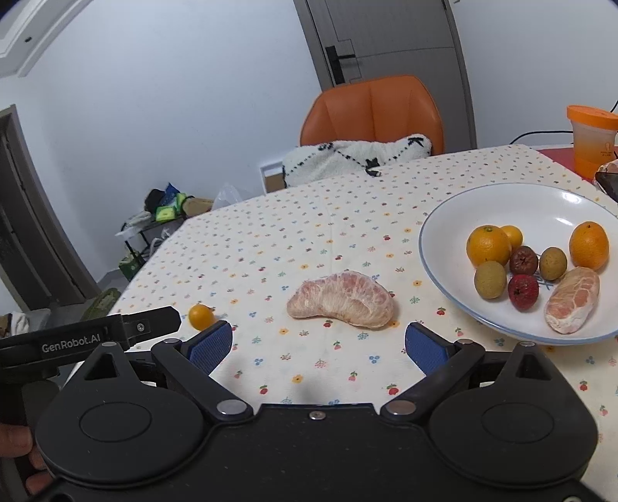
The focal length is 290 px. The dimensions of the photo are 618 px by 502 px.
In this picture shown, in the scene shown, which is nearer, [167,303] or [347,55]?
[167,303]

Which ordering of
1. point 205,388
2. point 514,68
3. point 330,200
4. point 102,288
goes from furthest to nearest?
point 102,288 > point 514,68 > point 330,200 > point 205,388

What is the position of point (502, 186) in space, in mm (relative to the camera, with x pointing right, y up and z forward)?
(192, 72, 250)

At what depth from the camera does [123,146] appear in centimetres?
162.6

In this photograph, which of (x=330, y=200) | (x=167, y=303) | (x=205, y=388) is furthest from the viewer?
(x=330, y=200)

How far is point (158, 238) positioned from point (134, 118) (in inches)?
34.45

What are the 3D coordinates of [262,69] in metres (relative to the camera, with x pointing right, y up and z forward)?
(-0.320, 1.069, 1.393)

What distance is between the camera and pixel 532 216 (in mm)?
230

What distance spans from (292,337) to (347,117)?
0.854 meters

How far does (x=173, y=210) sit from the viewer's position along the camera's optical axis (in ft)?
5.541

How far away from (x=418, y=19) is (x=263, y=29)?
89.1 cm

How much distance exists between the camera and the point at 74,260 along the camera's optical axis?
192.3cm

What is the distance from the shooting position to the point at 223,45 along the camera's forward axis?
1.300 meters

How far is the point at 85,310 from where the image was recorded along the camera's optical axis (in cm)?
199.5

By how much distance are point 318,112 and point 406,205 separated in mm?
700

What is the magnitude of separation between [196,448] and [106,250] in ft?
9.291

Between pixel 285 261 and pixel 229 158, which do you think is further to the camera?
pixel 229 158

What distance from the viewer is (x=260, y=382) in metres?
0.193

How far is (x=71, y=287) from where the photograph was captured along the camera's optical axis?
79.64 inches

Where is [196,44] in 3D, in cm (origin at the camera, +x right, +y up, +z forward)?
(-73.3, 127.5, 127.9)

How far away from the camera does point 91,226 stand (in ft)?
6.534

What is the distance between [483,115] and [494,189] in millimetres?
1507

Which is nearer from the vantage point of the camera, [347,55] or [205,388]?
[205,388]
